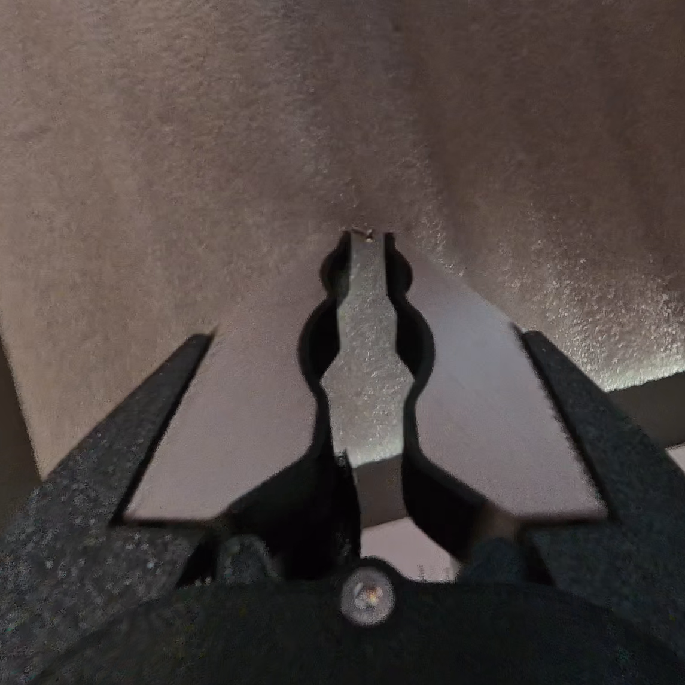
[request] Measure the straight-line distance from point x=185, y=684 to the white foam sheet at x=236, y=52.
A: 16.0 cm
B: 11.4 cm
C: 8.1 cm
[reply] A: 16.0 cm
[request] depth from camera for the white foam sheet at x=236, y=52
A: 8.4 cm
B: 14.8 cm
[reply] B: 14.8 cm
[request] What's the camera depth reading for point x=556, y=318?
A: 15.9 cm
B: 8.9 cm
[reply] A: 15.9 cm
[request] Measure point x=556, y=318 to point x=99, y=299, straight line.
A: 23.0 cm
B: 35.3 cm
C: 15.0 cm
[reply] C: 15.0 cm
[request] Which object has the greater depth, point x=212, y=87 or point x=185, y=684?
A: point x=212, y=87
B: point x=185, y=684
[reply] A: point x=212, y=87
